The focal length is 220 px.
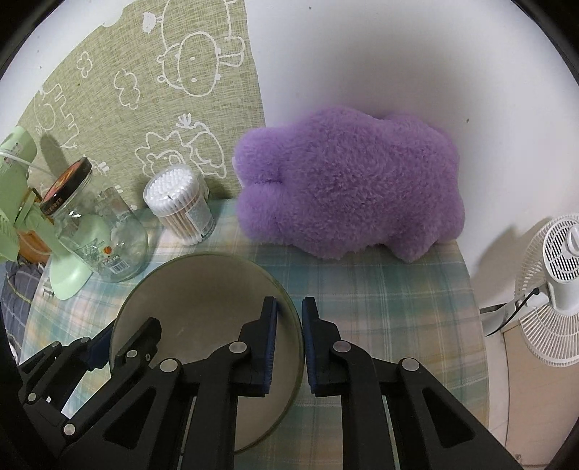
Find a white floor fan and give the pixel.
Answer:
[557, 289]

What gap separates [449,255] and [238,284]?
20.8 cm

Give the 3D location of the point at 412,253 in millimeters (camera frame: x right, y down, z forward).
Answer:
(114, 5, 182)

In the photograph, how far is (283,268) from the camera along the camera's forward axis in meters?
0.204

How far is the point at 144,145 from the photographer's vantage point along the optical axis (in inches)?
8.32

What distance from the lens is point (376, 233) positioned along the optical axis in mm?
173

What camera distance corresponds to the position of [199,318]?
157 millimetres

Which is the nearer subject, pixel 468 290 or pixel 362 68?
pixel 362 68

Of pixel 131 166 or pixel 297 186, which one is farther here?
pixel 131 166

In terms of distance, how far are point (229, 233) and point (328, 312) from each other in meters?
0.135

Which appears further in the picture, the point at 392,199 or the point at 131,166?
the point at 131,166

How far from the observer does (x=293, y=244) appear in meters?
0.199

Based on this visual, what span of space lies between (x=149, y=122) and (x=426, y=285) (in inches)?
13.22

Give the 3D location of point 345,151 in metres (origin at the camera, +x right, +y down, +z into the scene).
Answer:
(0.041, -0.069, 0.145)

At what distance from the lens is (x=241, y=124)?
19.9 centimetres

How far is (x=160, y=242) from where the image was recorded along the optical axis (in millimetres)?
243

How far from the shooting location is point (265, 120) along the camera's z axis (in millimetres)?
195

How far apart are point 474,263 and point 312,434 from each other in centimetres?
49.5
